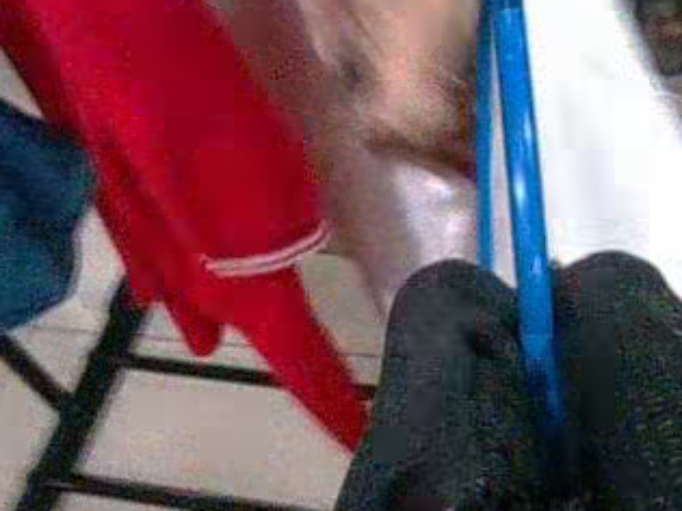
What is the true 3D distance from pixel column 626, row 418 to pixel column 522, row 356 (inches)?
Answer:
I'd say 0.5 inches.
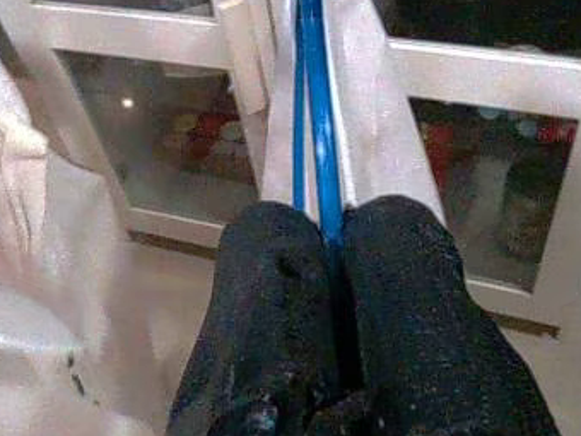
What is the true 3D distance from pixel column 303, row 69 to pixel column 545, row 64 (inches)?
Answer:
I'd say 22.5 inches.
